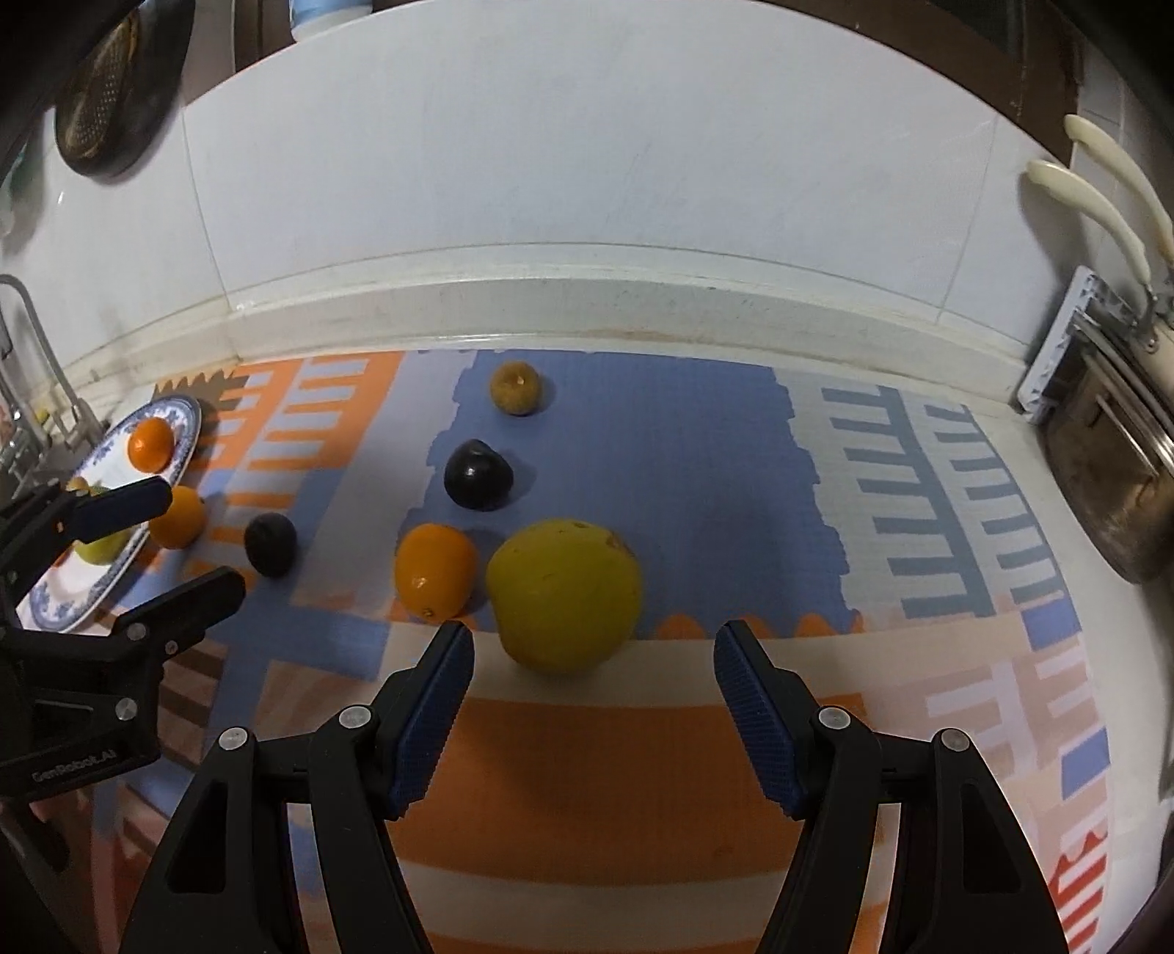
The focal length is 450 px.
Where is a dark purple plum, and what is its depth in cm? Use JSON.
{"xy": [478, 474], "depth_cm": 17.7}
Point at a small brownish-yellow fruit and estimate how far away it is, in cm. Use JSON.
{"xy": [516, 387], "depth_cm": 21.8}
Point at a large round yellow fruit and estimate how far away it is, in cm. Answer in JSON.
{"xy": [563, 593], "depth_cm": 12.2}
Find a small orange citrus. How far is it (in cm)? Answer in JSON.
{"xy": [435, 569], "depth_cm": 14.5}
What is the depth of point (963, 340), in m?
0.257
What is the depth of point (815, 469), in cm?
21.4
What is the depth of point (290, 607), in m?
0.157
